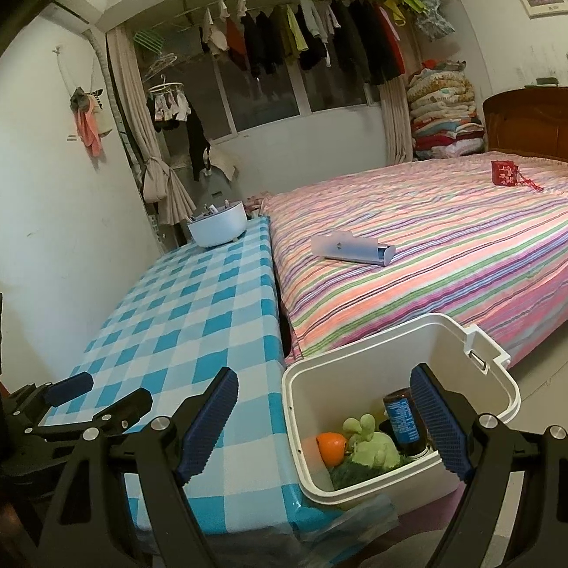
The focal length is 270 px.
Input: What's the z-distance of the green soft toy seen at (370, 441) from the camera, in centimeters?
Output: It's roughly 29.5 centimeters from the lens.
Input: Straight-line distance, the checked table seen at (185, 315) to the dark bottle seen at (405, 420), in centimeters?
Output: About 46.2 centimeters.
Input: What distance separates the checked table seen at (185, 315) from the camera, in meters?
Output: 0.512 meters.
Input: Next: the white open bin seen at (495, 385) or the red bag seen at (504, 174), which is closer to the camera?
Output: Looks like the white open bin.
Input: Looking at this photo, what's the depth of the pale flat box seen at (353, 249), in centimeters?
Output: I'd estimate 46.7 centimeters.
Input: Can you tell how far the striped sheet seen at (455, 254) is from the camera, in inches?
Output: 17.5 inches or so.
